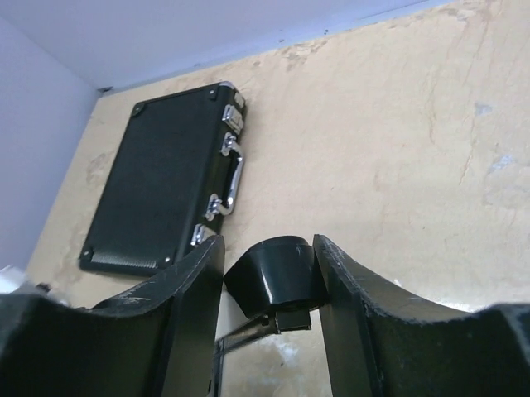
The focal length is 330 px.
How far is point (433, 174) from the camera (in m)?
0.351
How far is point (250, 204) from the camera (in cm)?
44.5
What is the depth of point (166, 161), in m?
0.465
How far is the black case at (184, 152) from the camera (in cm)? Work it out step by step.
True size: about 28.4 cm
Endpoints: (140, 274), (209, 85)
Size in the image = sqrt((209 - 140)^2 + (274 - 85)^2) = 201 px
Depth = focal length * true size / size in the image = 330 * 28.4 / 201 = 46.6 cm
